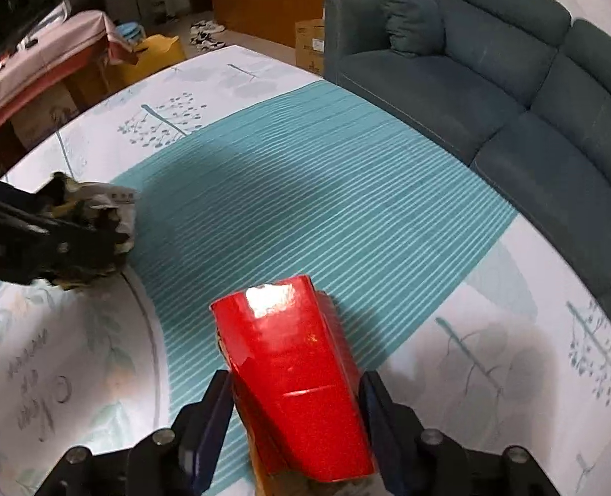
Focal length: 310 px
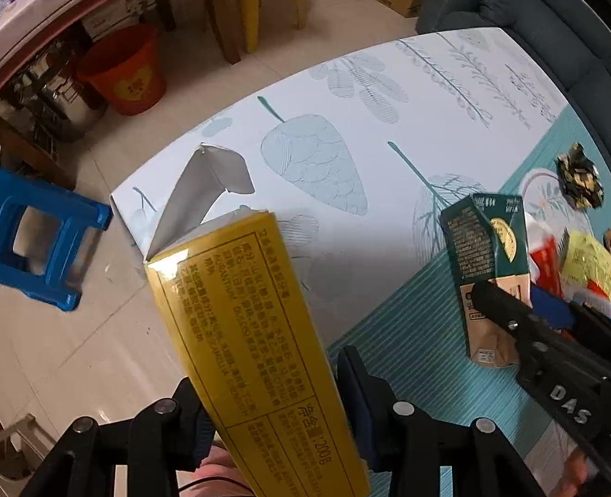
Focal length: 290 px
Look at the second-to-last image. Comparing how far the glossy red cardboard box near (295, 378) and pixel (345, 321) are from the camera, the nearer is the glossy red cardboard box near (295, 378).
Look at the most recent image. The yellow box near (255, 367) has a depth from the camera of 2.8 inches.
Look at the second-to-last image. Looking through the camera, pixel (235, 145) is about 8.8 inches away.
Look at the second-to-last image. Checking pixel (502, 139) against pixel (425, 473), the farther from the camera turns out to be pixel (502, 139).
